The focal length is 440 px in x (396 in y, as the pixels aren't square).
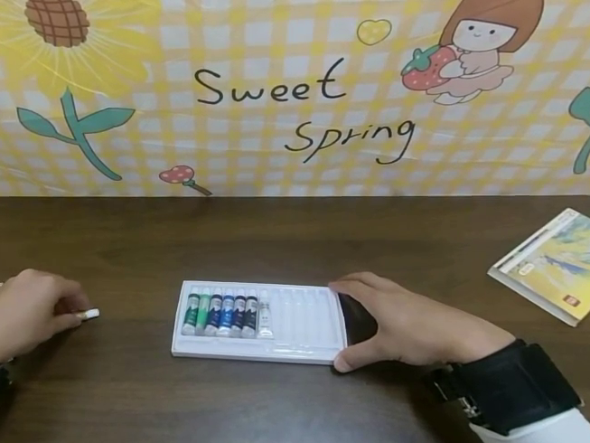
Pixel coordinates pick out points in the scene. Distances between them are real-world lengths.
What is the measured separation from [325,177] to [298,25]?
0.266 metres

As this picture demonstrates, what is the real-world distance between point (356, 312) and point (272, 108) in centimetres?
27.1

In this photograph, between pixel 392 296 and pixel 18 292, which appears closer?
pixel 18 292

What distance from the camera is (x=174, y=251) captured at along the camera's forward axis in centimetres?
55.9

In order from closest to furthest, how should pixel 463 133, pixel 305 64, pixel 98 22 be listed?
pixel 98 22, pixel 305 64, pixel 463 133

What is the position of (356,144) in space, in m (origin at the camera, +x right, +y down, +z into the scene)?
(0.076, -0.109, 0.573)

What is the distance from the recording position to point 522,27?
46.1cm

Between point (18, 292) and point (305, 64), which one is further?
point (305, 64)

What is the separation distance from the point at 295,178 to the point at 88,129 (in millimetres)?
284

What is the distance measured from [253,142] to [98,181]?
0.230 m

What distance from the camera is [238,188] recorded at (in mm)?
630

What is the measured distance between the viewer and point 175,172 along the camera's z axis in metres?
0.569

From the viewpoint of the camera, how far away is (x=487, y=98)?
533mm

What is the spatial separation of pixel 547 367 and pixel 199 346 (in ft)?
0.964

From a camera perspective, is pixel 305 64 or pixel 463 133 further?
pixel 463 133

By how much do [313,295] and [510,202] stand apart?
0.366 meters

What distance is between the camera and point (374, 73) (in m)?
0.470

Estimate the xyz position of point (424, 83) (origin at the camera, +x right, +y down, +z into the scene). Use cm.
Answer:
(13.9, -16.8, 50.2)

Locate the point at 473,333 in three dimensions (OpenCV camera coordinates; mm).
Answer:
(139, 97, 391)

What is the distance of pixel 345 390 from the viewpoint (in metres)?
0.457

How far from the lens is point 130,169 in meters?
0.555

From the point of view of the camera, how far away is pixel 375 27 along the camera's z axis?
41.9cm

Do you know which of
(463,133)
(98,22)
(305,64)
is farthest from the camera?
(463,133)
